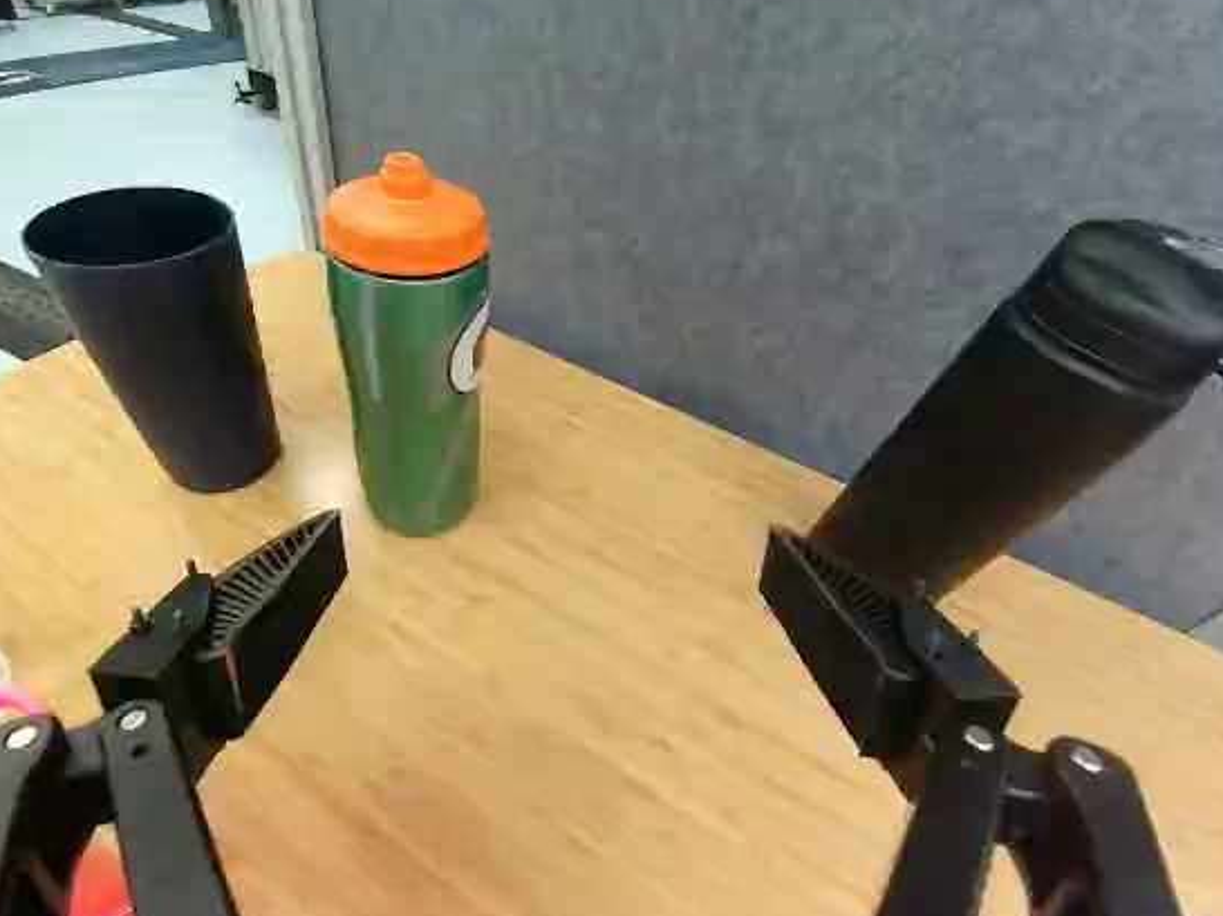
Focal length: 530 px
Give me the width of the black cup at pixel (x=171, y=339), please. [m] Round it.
0.09 m
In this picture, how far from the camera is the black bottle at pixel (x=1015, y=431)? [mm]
219 mm
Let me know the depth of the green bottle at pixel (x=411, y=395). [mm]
263 mm
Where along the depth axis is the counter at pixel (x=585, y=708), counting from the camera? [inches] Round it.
11 in
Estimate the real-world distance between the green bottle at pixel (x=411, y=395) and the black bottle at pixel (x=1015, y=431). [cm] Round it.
27 cm
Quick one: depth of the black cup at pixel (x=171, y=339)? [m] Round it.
0.27 m
